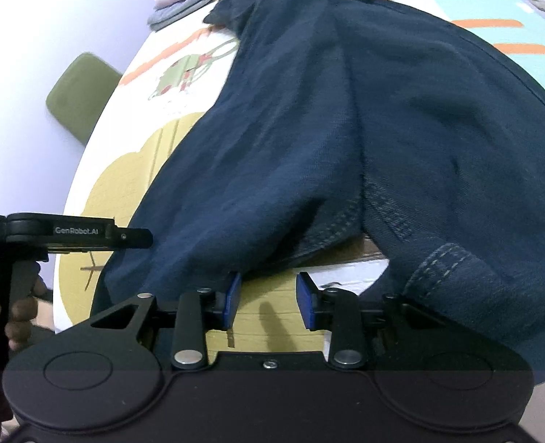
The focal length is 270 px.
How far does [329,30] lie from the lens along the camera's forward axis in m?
0.207

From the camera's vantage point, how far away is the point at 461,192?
15.7 centimetres

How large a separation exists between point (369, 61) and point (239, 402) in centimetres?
26.1

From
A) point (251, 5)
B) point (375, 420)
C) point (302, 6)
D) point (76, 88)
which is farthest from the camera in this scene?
point (76, 88)

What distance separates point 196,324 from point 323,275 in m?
0.134

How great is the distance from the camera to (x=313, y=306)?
0.090 meters

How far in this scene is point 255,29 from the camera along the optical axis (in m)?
0.259

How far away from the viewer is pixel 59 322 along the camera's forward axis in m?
0.317

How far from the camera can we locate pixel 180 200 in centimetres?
25.0

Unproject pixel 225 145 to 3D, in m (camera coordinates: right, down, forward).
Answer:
(-0.044, -0.070, 0.244)

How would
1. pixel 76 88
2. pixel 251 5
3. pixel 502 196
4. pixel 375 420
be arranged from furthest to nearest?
pixel 76 88 → pixel 251 5 → pixel 502 196 → pixel 375 420

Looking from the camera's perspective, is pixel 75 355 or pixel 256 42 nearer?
pixel 75 355

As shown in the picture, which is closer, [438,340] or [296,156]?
[438,340]

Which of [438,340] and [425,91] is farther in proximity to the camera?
[425,91]

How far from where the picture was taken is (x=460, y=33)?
19.8 cm

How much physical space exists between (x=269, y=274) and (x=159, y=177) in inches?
6.46

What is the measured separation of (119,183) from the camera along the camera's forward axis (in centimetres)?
34.3

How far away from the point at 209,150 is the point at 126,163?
0.608ft

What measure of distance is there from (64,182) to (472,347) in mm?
1412

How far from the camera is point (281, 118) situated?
0.700ft

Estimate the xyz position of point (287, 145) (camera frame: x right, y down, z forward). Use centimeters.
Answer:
(1.2, -5.9, 20.6)

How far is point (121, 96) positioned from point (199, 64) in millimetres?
250

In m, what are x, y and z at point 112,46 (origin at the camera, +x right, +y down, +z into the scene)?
(-1.024, -1.104, 1.251)
